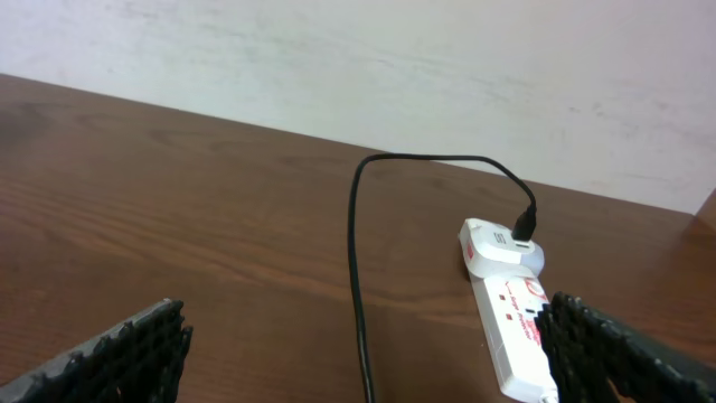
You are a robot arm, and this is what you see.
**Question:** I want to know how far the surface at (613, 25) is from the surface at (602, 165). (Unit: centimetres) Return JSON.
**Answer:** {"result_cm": 21.7}

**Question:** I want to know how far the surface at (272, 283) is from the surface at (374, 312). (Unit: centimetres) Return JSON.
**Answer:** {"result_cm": 9.4}

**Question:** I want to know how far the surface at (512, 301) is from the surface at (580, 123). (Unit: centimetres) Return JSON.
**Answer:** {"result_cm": 39.5}

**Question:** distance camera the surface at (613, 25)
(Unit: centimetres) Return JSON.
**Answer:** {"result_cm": 50.0}

